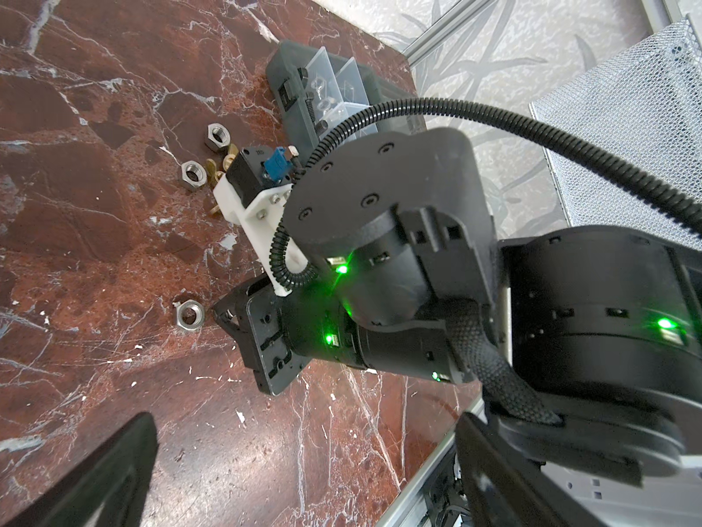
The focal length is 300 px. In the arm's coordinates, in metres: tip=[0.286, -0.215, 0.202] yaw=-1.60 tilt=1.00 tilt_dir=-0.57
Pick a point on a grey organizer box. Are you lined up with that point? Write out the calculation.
Grey organizer box: pixel (294, 55)
Spot straight below the gripper: (152, 399)
Gap right in the picture: about 0.093 m
Gap up in the picture: about 0.371 m
Picture right, in the arm's axes = (cos(yaw), sin(yaw)) = (cos(-1.60), sin(-1.60)) = (-0.029, -1.000)
Picture up, in the arm's axes = (-sin(yaw), cos(yaw)) = (1.000, -0.029)
Move = gap right * picture right + gap up * picture up = 0.093 * (-0.029, -1.000) + 0.371 * (1.000, -0.029) = (0.368, -0.104) m
Goal = tip + move = (0.286, -0.215) + (0.368, -0.104) = (0.654, -0.319) m
Distance to move = sqrt(0.368^2 + (-0.104)^2) = 0.382 m
Lined up (within 0.02 m)? 0.382 >= 0.02, so no
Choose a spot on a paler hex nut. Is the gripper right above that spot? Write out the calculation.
Paler hex nut: pixel (195, 176)
Spot straight below the gripper: (152, 399)
Gap right in the picture: about 0.007 m
Gap up in the picture: about 0.191 m
Picture right, in the arm's axes = (cos(yaw), sin(yaw)) = (cos(-1.60), sin(-1.60)) = (-0.029, -1.000)
Picture up, in the arm's axes = (-sin(yaw), cos(yaw)) = (1.000, -0.029)
Move = gap right * picture right + gap up * picture up = 0.007 * (-0.029, -1.000) + 0.191 * (1.000, -0.029) = (0.191, -0.013) m
Goal = tip + move = (0.286, -0.215) + (0.191, -0.013) = (0.477, -0.228) m
Distance to move = sqrt(0.191^2 + (-0.013)^2) = 0.191 m
Lined up (within 0.02 m)? 0.191 >= 0.02, so no
